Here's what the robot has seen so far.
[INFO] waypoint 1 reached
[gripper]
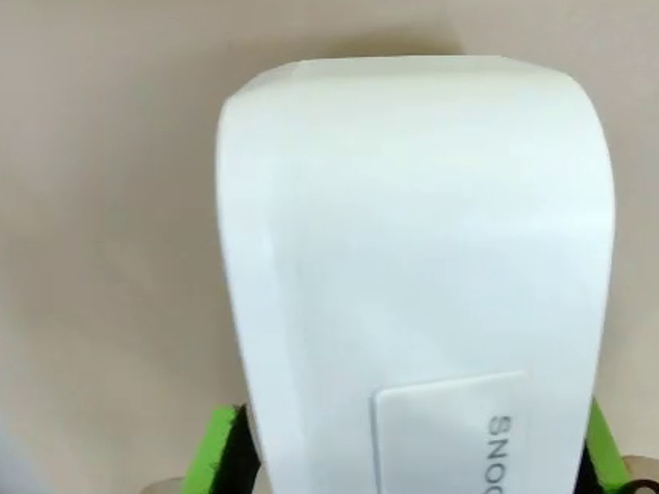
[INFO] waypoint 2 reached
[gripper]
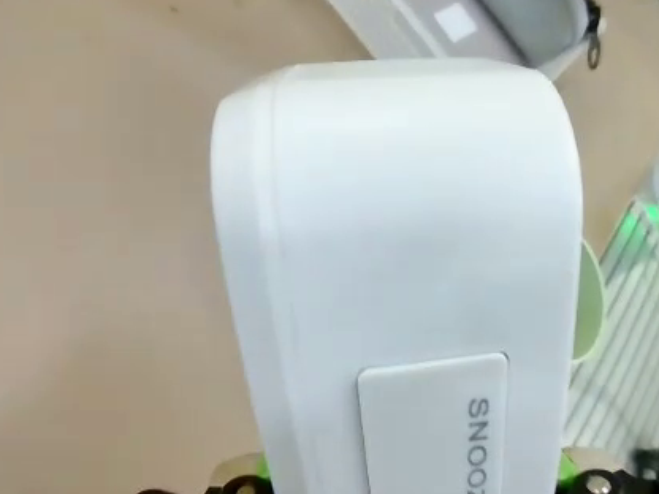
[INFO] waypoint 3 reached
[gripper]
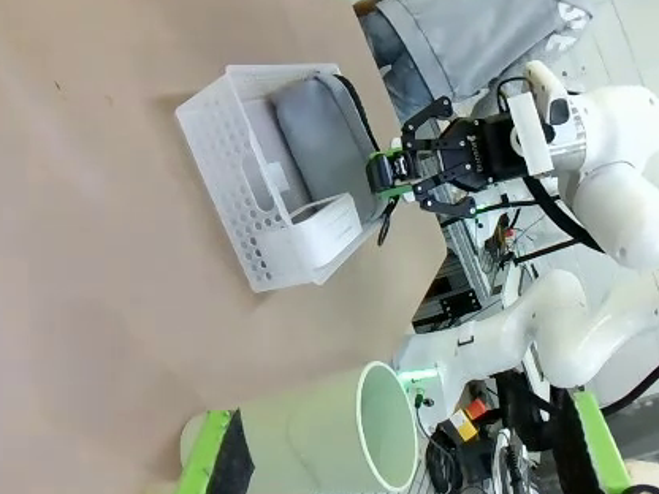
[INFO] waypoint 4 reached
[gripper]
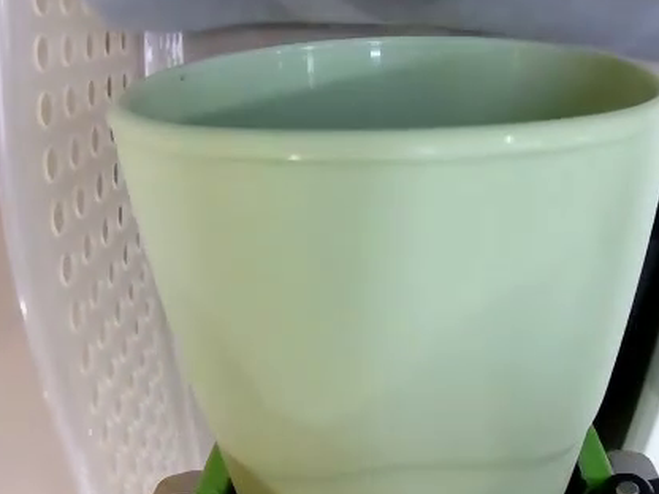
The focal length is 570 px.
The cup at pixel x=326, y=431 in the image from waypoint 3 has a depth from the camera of 0.339 meters.
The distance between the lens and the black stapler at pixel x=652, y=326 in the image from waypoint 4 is 0.142 meters.
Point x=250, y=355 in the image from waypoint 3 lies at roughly 0.518 meters from the camera.
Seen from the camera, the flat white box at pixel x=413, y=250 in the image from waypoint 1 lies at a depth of 0.068 meters.
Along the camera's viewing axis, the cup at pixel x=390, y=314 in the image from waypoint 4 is 0.062 meters out.
